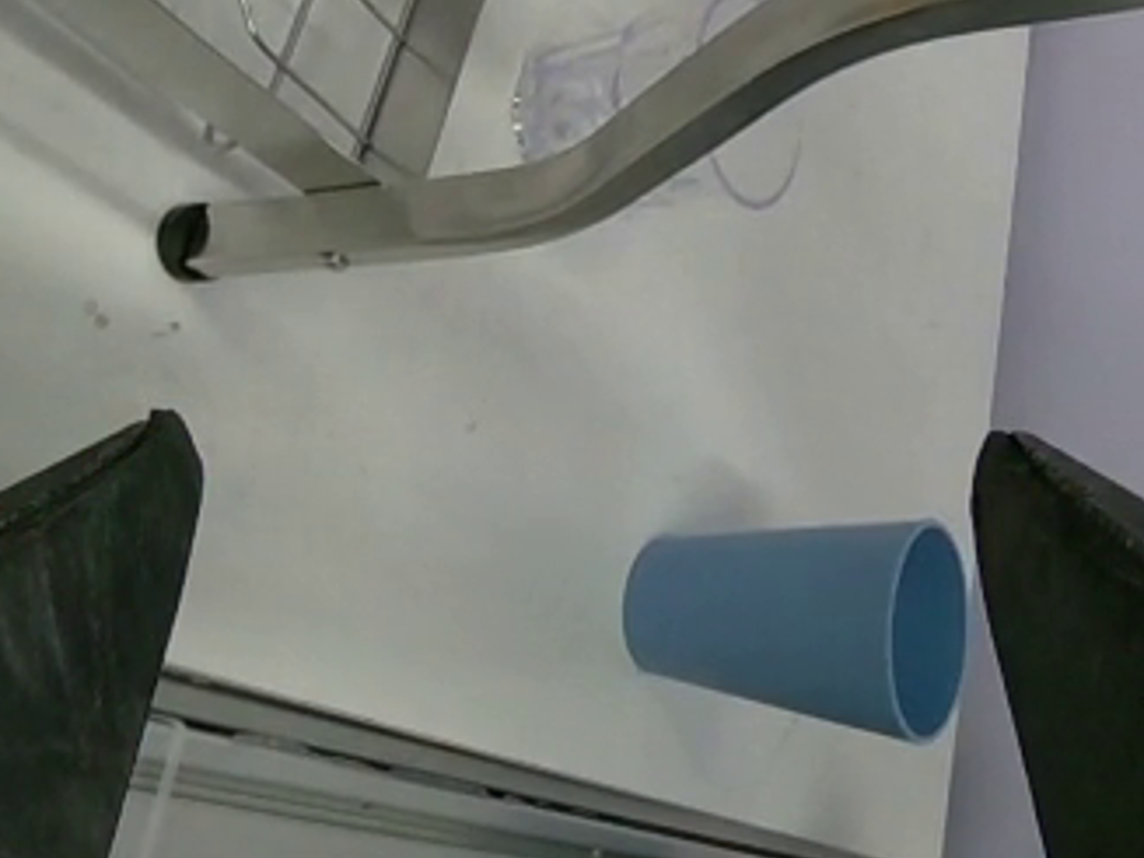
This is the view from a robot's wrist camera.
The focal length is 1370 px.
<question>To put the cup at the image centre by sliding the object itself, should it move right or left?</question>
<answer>Left</answer>
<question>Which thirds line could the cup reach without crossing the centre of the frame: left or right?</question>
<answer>Right</answer>
